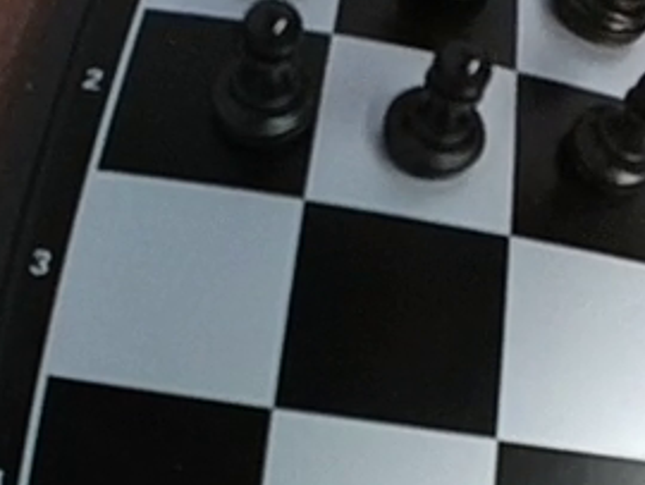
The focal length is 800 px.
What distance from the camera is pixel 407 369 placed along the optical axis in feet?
0.363

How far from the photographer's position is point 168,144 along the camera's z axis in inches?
4.76

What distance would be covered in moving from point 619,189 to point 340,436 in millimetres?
60

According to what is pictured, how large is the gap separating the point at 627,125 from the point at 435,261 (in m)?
0.037

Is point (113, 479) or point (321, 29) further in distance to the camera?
point (321, 29)

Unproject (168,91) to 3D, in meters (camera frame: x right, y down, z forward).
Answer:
(-0.024, -0.024, 0.125)

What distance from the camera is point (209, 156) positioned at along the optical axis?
0.396 feet

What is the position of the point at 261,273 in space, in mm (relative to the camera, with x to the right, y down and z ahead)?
(-9, 4, 114)

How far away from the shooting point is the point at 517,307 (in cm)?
11.6

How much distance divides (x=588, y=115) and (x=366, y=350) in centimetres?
5.3

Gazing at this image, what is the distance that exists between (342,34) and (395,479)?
72mm

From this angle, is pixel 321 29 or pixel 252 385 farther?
pixel 321 29

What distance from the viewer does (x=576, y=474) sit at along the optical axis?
10.7 centimetres

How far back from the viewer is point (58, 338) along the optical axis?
0.108 m

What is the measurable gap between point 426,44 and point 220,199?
0.045 m

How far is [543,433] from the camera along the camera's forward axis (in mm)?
109

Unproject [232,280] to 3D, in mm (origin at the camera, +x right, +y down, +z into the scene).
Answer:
(-13, 5, 113)

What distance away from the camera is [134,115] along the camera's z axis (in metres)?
0.122

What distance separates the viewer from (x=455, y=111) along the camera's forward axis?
0.373 feet
